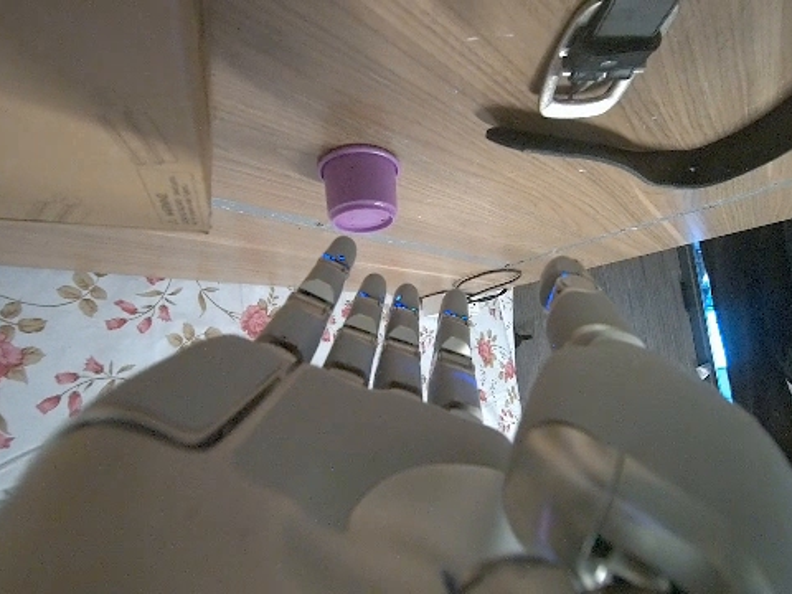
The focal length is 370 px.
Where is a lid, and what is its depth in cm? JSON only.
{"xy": [360, 187], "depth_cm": 26.1}
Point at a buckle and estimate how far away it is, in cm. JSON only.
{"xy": [603, 48], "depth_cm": 19.2}
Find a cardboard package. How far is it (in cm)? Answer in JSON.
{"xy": [43, 108], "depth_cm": 10.8}
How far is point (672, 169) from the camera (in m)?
0.322
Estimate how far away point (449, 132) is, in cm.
26.0
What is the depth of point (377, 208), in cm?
26.7
